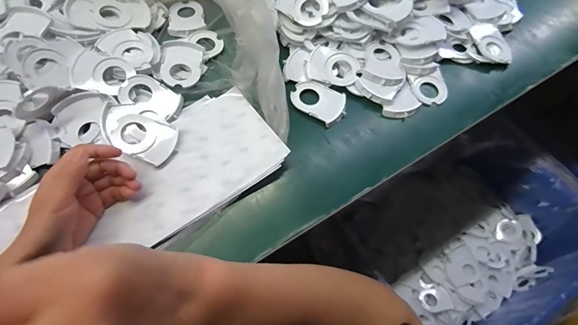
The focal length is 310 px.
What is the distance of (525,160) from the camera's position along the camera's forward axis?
76.2 cm

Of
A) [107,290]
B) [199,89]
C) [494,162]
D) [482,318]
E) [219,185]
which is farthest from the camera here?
[494,162]

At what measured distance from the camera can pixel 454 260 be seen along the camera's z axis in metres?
0.76

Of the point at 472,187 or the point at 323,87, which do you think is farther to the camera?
the point at 472,187

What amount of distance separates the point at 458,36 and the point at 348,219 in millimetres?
503

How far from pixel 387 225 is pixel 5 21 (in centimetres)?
82.9

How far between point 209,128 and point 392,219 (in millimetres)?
582

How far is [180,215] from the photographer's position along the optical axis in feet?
1.19

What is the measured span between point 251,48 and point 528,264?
0.85 meters

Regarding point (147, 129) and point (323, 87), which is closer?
point (147, 129)

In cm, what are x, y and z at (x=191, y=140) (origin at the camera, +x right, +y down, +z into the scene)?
(-12.8, -2.8, 40.7)

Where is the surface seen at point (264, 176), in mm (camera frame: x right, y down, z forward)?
(-30, 17, 378)

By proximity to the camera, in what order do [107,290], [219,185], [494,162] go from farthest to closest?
1. [494,162]
2. [219,185]
3. [107,290]

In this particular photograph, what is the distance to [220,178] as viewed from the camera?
38.3cm

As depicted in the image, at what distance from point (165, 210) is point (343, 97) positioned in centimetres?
28.1

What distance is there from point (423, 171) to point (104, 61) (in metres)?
0.78

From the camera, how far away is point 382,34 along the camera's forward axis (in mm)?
484

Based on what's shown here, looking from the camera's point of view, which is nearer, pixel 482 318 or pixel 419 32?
pixel 419 32

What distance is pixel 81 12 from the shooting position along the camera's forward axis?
0.45 m

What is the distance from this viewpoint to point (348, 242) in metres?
0.81

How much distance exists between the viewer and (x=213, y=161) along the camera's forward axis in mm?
394

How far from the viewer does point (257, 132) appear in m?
0.40

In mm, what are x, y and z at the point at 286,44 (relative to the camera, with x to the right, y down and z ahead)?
(-3, -185, 484)
